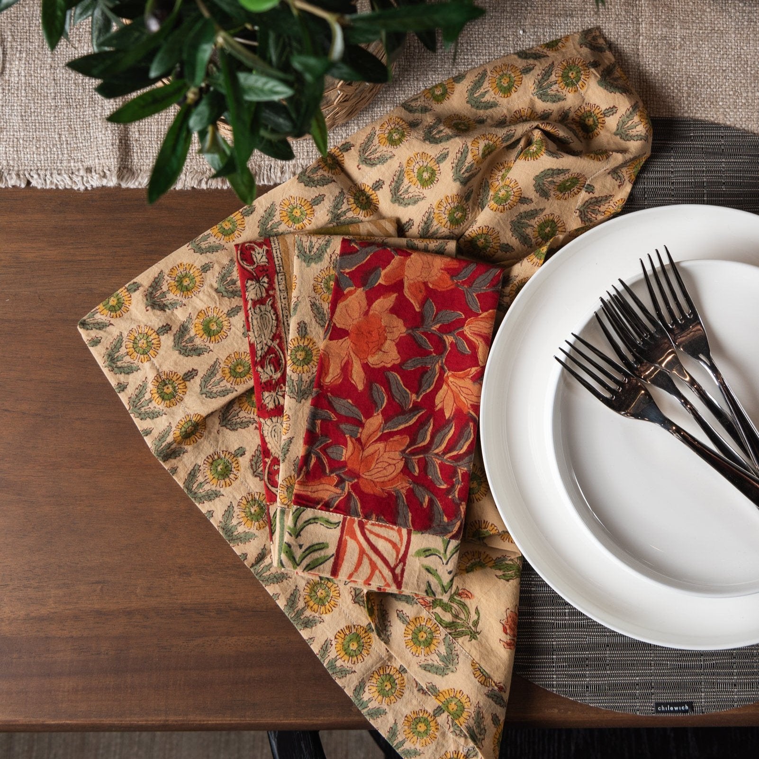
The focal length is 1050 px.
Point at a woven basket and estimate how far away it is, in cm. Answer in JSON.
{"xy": [338, 97], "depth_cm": 63.8}
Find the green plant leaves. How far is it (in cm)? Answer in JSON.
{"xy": [171, 156], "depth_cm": 52.0}
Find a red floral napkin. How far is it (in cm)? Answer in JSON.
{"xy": [393, 421], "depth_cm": 66.0}
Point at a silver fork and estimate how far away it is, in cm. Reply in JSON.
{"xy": [655, 379], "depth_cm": 63.3}
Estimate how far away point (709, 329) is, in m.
0.640
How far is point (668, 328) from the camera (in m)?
0.630
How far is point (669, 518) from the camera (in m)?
0.644
